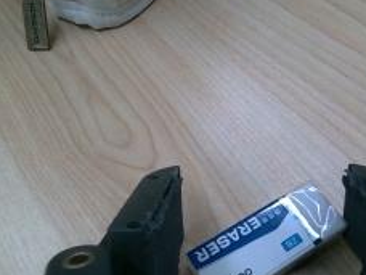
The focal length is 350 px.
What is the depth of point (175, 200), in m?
0.082
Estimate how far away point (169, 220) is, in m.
0.076
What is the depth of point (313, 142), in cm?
12.6
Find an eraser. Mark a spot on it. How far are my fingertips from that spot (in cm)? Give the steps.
Where the fingertips would meet: pixel (263, 187), depth ~ 11.2 cm
Eraser: pixel (265, 243), depth ~ 9.4 cm
Ahead = object depth - fingertip depth = 9.4 - 11.2 = -1.8 cm
Right of the fingertips ~ -0.1 cm
Down from the fingertips ~ 1.4 cm
Straight-line distance = sqrt(ahead**2 + right**2 + down**2) = sqrt((-1.8)**2 + (-0.1)**2 + 1.4**2) = 2.3 cm
